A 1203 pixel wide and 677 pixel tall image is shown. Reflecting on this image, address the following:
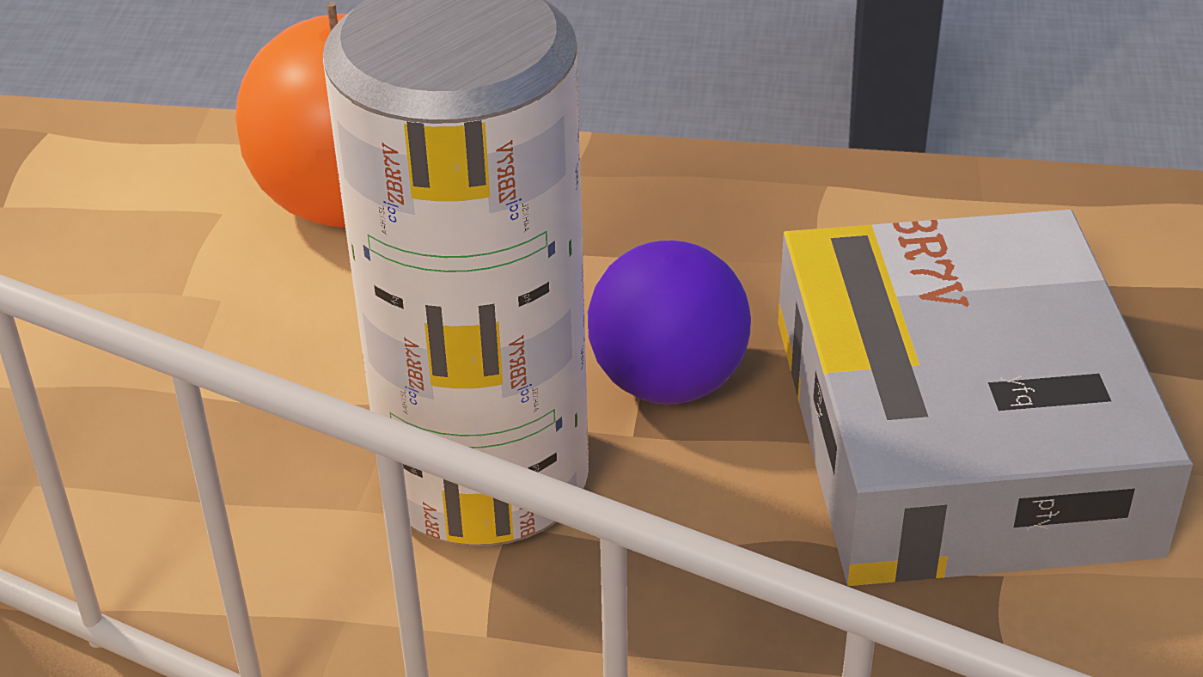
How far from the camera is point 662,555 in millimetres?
316

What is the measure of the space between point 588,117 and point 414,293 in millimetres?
1646

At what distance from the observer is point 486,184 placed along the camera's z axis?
386 millimetres

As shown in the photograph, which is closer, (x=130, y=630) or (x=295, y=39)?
(x=130, y=630)

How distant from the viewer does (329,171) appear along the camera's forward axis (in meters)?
0.523

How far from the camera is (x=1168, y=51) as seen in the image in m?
2.114

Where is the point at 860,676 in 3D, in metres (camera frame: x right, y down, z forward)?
(0.043, 0.056, 0.313)

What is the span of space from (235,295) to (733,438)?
151mm

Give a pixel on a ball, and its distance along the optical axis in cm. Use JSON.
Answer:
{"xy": [668, 322], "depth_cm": 47.0}

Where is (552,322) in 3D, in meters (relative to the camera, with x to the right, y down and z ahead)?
(-0.011, -0.004, 0.421)

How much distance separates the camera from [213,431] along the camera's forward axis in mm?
494

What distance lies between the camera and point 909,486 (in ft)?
1.409

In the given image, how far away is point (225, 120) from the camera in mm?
601

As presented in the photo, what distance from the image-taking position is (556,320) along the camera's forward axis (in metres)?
0.422

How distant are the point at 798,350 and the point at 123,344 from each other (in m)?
0.197

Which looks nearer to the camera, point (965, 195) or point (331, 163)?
point (331, 163)

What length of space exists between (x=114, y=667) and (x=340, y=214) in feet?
0.506

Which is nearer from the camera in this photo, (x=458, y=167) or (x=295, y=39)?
(x=458, y=167)
